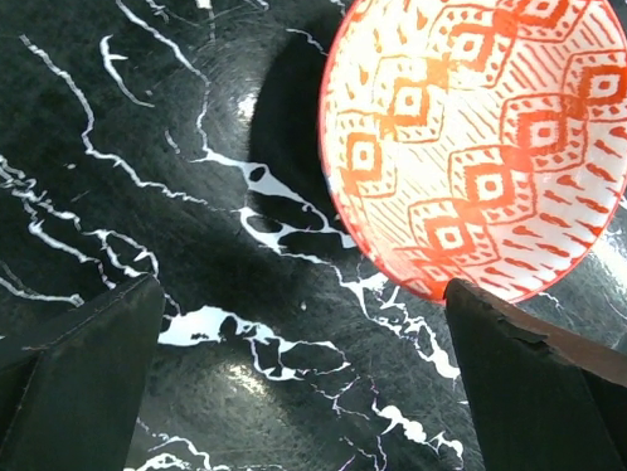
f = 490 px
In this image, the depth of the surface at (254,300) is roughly 19.7 centimetres.
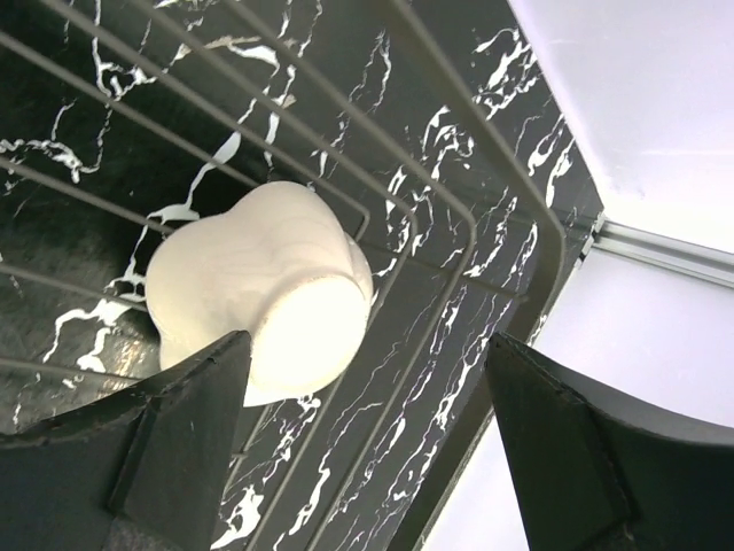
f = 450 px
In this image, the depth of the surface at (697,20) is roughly 23.1 centimetres.
